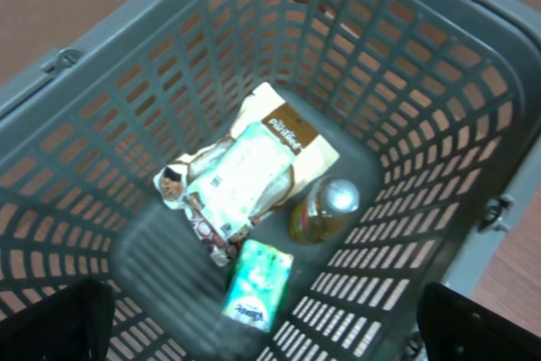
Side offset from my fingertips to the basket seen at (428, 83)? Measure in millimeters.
171 right
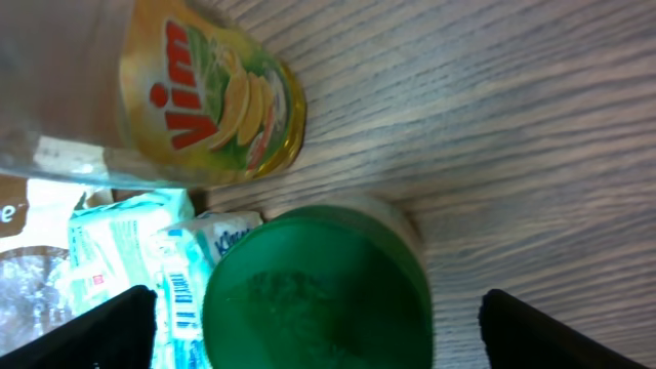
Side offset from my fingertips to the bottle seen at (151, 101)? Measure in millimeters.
39 left
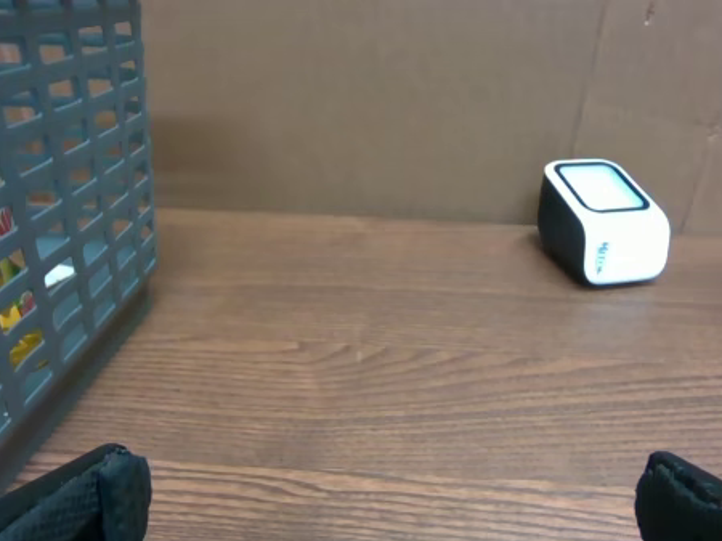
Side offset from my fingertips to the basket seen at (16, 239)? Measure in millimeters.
177 left
